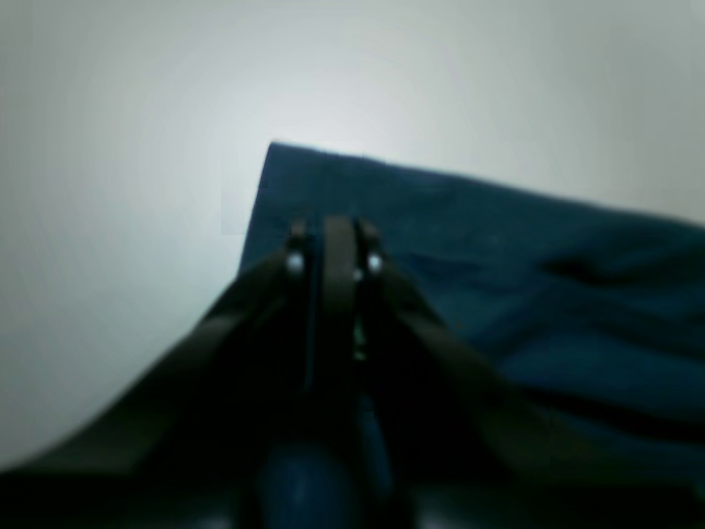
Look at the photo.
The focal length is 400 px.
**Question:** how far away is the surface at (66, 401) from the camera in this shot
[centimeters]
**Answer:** Around 12.1 cm

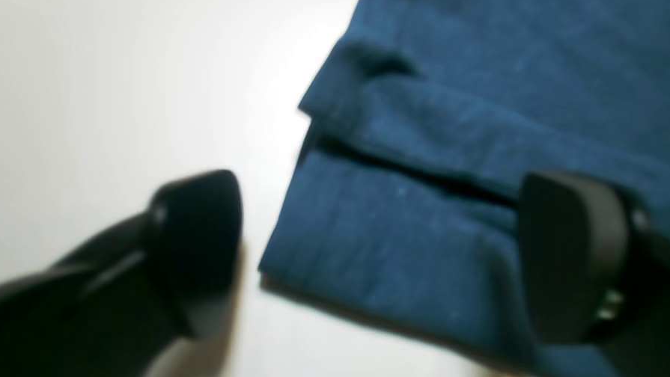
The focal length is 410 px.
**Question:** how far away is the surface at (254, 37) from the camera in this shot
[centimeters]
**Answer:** Around 15.2 cm

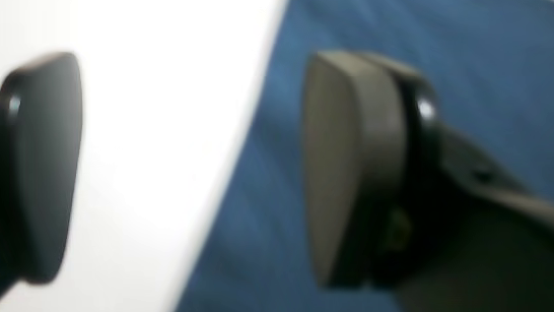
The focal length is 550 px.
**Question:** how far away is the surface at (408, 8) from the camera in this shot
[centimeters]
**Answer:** Around 26.4 cm

